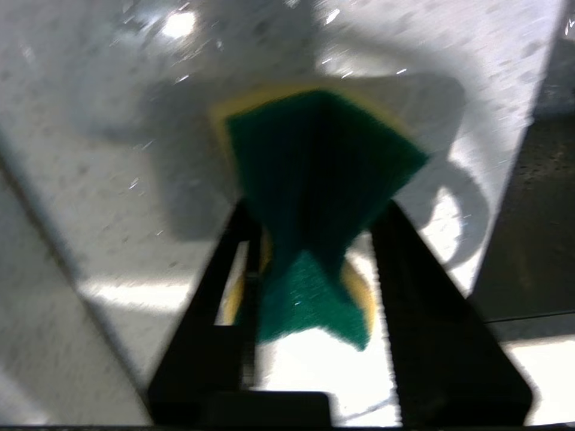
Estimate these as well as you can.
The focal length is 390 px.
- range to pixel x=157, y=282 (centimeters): 15.3
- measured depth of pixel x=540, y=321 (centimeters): 19.6
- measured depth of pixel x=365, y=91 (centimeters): 11.4
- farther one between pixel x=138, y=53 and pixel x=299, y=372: pixel x=299, y=372
